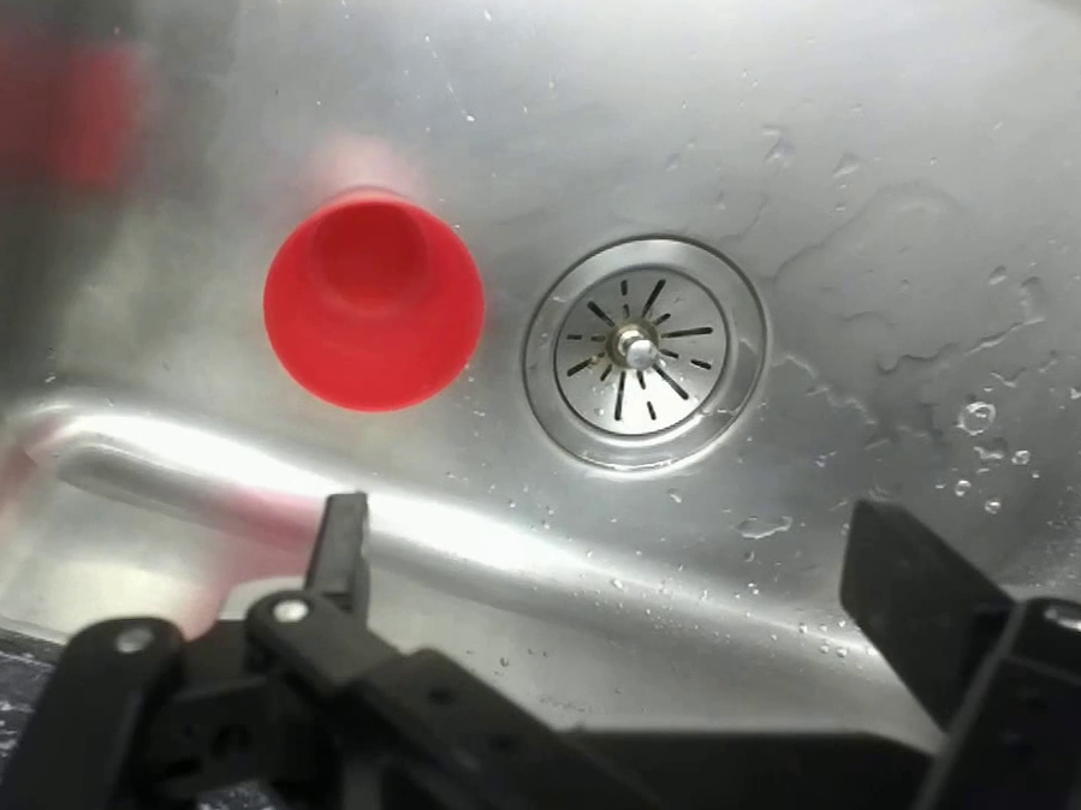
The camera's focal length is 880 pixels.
If you measured straight from the drain near <645, 346> to the red cup near <372, 295> with a ruler, what would you get? Answer in a sentence. I'd say 12.7 cm.
Teleop here, how wide is the drain near <645, 346> so I can set the jaws? Tell me briefly. roughly 11.0 cm
Give the depth of the red cup near <372, 295> relative to the camera. Tell me briefly. Approximately 38.6 cm.
